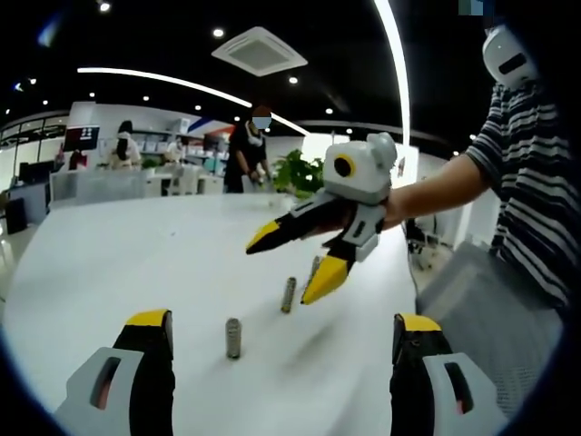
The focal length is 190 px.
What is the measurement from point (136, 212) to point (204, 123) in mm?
4851

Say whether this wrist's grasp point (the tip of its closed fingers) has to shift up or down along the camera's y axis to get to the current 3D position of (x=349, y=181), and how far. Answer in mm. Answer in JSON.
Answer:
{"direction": "up", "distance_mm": 108}

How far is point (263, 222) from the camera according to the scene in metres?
0.743

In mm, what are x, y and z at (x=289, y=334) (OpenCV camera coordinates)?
(3, 143, 222)

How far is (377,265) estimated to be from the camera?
48.2 cm

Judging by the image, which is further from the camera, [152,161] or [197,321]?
[152,161]

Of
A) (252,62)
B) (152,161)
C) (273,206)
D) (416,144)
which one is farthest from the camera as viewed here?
(416,144)

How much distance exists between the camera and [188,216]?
2.152ft

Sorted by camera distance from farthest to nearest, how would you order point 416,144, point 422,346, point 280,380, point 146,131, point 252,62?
1. point 416,144
2. point 146,131
3. point 252,62
4. point 280,380
5. point 422,346

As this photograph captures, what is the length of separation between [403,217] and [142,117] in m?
5.264

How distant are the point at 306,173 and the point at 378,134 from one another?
715 mm

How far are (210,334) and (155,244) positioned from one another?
30.8 centimetres

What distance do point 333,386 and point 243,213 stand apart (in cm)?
78.2

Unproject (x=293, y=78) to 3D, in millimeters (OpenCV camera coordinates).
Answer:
(132, -2795, 2883)

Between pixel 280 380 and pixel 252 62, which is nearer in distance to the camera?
pixel 280 380

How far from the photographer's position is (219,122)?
179.58 inches

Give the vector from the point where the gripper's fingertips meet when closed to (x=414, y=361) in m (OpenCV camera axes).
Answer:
(0.050, -0.001, -0.064)

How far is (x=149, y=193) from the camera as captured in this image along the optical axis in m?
2.193

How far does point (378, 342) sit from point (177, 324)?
0.272m

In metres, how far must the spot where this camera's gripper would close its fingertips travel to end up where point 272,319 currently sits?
0.153

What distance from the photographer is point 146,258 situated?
1.050ft

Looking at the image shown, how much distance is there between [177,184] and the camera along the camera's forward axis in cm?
243.6

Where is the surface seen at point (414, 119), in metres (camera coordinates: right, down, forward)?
(2.742, -2.273, 2.984)

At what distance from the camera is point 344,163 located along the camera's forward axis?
0.195 meters

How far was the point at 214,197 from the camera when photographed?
1128 mm

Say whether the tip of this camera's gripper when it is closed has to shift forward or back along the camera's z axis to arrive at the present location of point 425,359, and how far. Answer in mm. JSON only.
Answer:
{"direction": "back", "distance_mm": 64}

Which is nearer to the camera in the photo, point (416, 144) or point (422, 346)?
point (422, 346)
